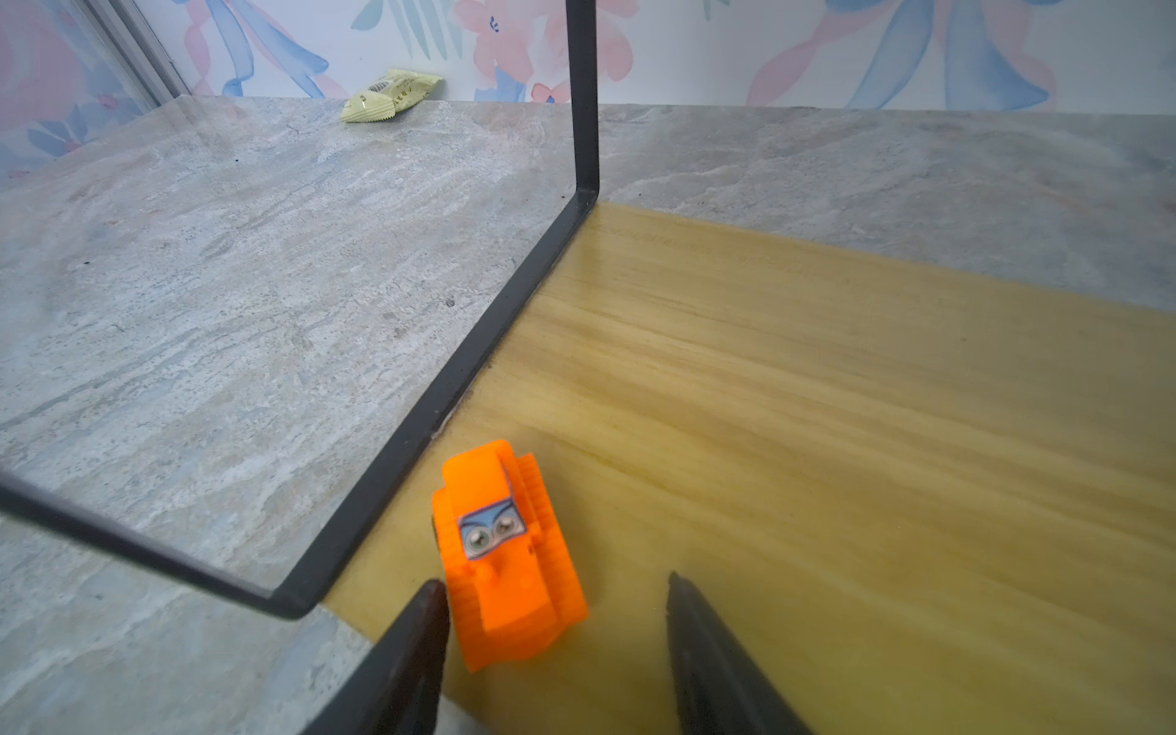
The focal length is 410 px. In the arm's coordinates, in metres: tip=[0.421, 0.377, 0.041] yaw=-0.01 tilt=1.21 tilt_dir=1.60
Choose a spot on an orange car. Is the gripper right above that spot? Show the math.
Orange car: at (503, 553)
Where the gripper would land: (551, 602)
Gap right in the picture: about -0.009 m
Gap up in the picture: about 0.007 m
Picture right, in the arm's axes = (cos(yaw), sin(yaw)) = (cos(-0.01), sin(-0.01)) = (1.000, -0.010)
Picture up, in the arm's axes = (-sin(yaw), cos(yaw)) = (0.010, 1.000)
Move = gap right * picture right + gap up * picture up = -0.009 * (1.000, -0.010) + 0.007 * (0.010, 1.000) = (-0.009, 0.007) m
Goal = tip + move = (0.421, 0.377) + (-0.009, 0.007) = (0.412, 0.384) m
Length of the move = sqrt((-0.009)^2 + 0.007^2) = 0.011 m
Lined up (within 0.02 m)? 0.011 < 0.02, so yes
